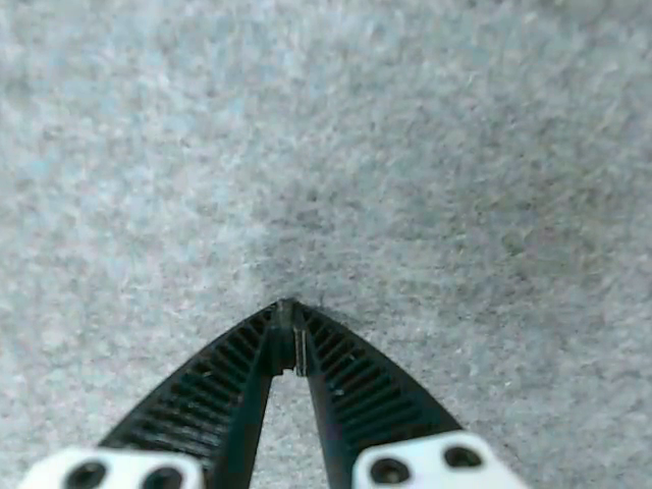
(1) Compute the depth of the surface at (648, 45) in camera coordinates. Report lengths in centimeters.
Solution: ~9.1 centimeters
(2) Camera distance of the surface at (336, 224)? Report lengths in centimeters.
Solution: ~10.7 centimeters
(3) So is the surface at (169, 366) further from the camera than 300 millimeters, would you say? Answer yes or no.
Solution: no
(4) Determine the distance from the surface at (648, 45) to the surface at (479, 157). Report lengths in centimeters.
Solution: ~3.8 centimeters
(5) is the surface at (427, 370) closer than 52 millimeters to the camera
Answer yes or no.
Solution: no
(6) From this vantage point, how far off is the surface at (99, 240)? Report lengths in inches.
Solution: ~4.3 inches
